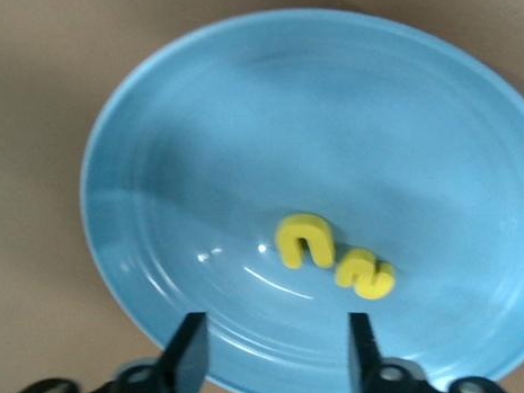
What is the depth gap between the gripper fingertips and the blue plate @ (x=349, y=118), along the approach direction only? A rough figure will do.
1 centimetre.
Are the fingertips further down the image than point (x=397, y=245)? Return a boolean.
True.
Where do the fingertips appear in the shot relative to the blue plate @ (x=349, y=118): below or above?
The fingertips appear below the blue plate @ (x=349, y=118) in the shot.
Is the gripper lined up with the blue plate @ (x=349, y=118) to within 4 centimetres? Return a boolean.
False
